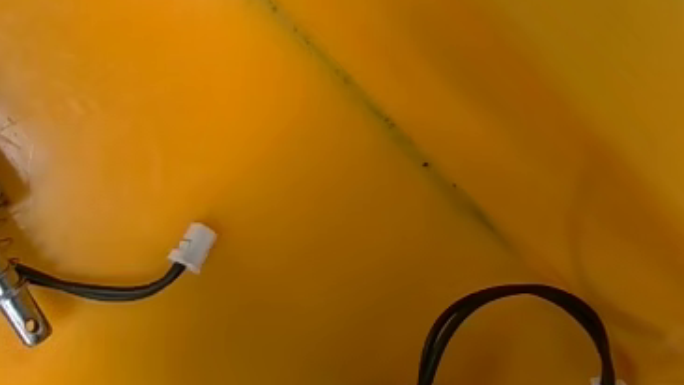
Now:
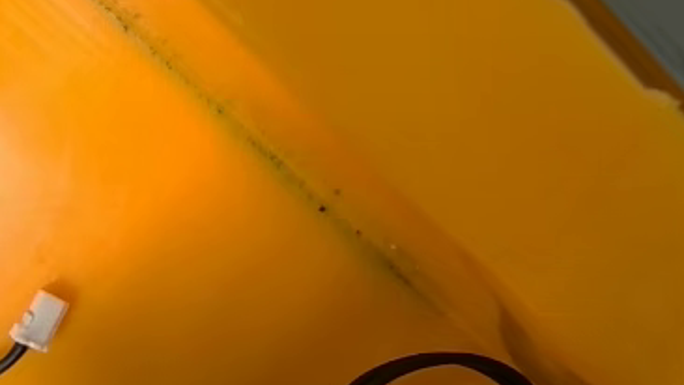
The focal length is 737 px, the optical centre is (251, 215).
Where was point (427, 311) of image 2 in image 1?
[508, 253]
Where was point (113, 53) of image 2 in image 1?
[263, 29]
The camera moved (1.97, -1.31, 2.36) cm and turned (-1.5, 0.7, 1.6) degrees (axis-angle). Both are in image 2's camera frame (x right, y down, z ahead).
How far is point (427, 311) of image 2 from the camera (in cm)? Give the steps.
Match in image 1: (508, 253)
Lens distortion: small
With the camera's turn undone = (508, 253) rotated by (1.5, -0.7, -1.6) degrees = (498, 227)
Shift in y = 227 − 311 = -84 px
Pixels from centre = 227 − 215 = 12 px
Depth = (focal length × move down − pixels from centre × move ahead) / shift = (737 × (-1.31) − 12 × 2.36) / (-84) = (-965.47 − 28.32) / (-84) = -993.79 / (-84) = 11.8 cm
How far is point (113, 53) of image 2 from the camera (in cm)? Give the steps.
Match in image 1: (263, 29)
Lens distortion: small
With the camera's turn undone = (263, 29) rotated by (1.5, -0.7, -1.6) degrees = (249, 8)
Shift in x = 249 − 113 = 136 px
Pixels from centre = 249 − 251 = -2 px
Depth = (focal length × move right − pixels from centre × move ahead) / shift = (737 × 1.97 − (-2) × 2.36) / 136 = (1451.89 − (-4.72)) / 136 = 1456.61 / 136 = 10.7 cm
